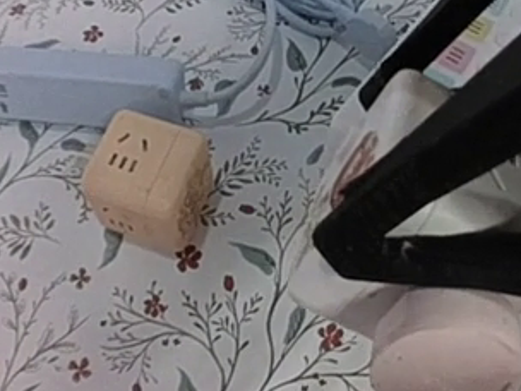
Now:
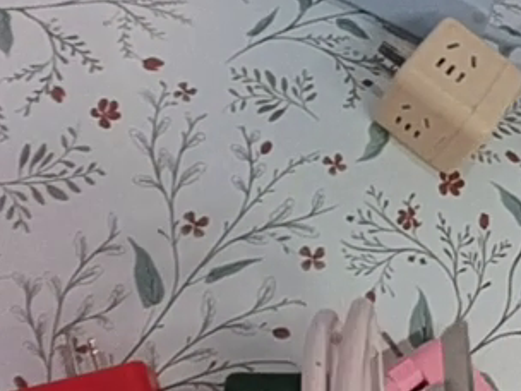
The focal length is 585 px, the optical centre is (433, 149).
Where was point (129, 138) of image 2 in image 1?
out of view
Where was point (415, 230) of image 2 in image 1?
[163, 315]
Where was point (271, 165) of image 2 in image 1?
[29, 298]
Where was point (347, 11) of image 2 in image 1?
[68, 131]
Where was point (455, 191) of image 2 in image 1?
[193, 264]
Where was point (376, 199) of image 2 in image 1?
[122, 298]
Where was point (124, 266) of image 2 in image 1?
out of view
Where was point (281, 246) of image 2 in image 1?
[53, 366]
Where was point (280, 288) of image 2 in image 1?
out of view
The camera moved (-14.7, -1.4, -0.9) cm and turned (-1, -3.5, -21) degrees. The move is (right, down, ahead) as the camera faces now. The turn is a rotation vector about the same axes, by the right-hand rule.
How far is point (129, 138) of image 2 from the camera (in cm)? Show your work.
Same point in image 1: out of view, so can't triangulate
Depth ≈ 27.9 cm
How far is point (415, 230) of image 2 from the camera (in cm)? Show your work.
Same point in image 1: (163, 315)
Lens distortion: too large to triangulate
Depth ≈ 31.8 cm
